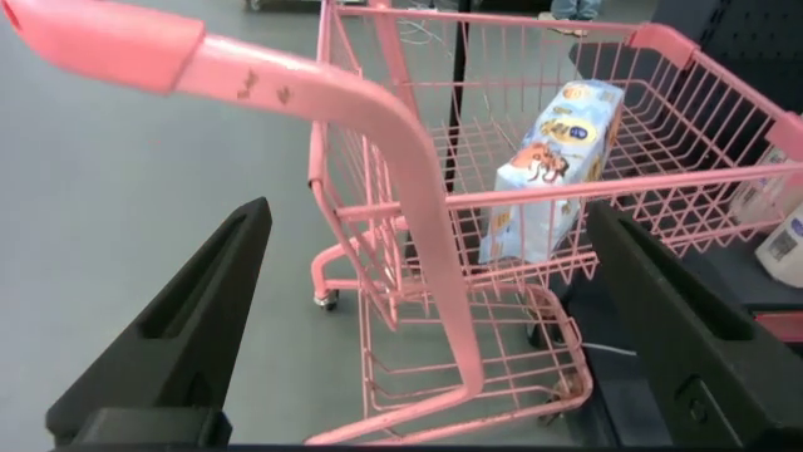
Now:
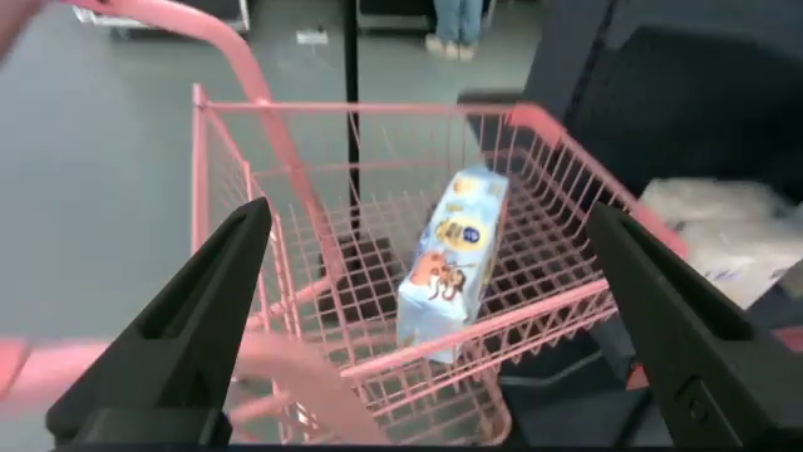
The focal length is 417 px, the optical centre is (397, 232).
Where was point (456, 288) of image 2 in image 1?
[557, 172]
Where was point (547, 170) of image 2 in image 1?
[669, 97]
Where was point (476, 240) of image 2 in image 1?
[583, 137]
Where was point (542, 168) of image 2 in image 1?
[663, 97]
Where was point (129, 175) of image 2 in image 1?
[251, 124]
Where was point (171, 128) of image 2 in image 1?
hidden
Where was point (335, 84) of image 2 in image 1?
[442, 53]
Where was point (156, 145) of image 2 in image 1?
hidden
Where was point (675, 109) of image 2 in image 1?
out of view
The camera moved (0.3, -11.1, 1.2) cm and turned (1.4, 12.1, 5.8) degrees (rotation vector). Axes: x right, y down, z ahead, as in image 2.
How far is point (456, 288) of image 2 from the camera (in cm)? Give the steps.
Same point in image 1: (557, 172)
Lens distortion: small
With the camera's turn undone = (557, 172) rotated by (-1.4, -12.1, -5.8) degrees = (456, 175)
Parallax in y = 175 − 288 = -113 px
Pixels from centre = 175 − 232 = -57 px
Depth = (focal length × move down − pixels from centre × move ahead) ÷ parallax = (417 × (-11.1) − (-57) × 1.2) ÷ (-113) = (-4628.7 − (-68.4)) ÷ (-113) = -4560.3 ÷ (-113) = 40.4 cm
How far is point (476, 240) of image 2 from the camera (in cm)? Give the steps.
Same point in image 1: (583, 137)
Lens distortion: small
With the camera's turn undone = (583, 137) rotated by (-1.4, -12.1, -5.8) degrees = (476, 141)
Parallax in y = 141 − 240 = -99 px
Pixels from centre = 141 − 232 = -91 px
Depth = (focal length × move down − pixels from centre × move ahead) ÷ parallax = (417 × (-11.1) − (-91) × 1.2) ÷ (-99) = (-4628.7 − (-109.2)) ÷ (-99) = -4519.5 ÷ (-99) = 45.7 cm
